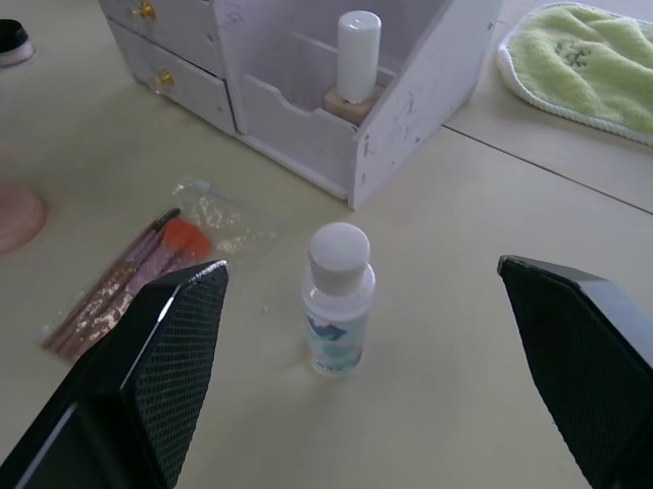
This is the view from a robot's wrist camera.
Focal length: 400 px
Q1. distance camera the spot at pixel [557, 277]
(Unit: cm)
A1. around 7.8cm

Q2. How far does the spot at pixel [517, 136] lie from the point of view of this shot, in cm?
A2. around 33.9cm

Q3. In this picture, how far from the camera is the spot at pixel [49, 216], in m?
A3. around 0.290m

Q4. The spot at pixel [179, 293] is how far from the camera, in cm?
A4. around 7.3cm

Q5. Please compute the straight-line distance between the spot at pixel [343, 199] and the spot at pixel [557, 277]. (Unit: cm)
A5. around 21.6cm

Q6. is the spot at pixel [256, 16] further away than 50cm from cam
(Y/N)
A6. N

